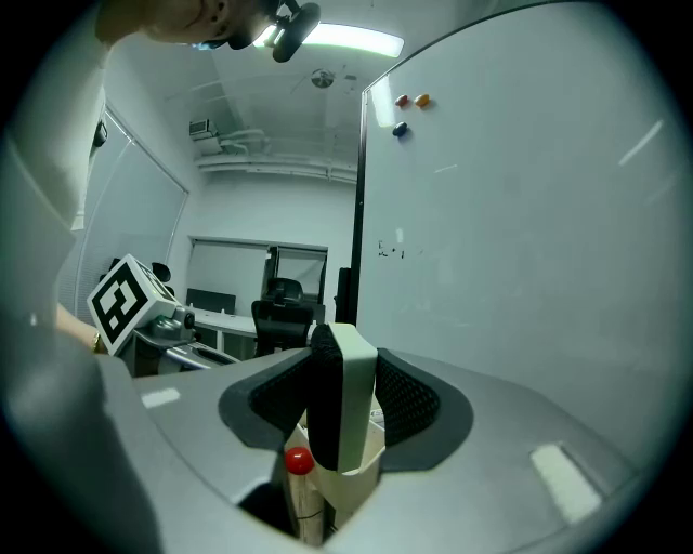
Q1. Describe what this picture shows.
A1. A gripper with dark jaws holds a black and off-white block over a pale holder, beside a large whiteboard, with a person on the left and an office chair in the background.

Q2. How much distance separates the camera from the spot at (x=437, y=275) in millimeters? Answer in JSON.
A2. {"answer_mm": 158}

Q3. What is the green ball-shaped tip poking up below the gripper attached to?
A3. The ball-shaped tip is red, not green.

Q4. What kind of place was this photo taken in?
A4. It was taken indoors in an office-like room with white walls.

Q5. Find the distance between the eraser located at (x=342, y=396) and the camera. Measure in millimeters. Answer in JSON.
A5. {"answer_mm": 85}

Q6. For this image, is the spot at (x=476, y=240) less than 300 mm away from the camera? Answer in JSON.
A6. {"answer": true}

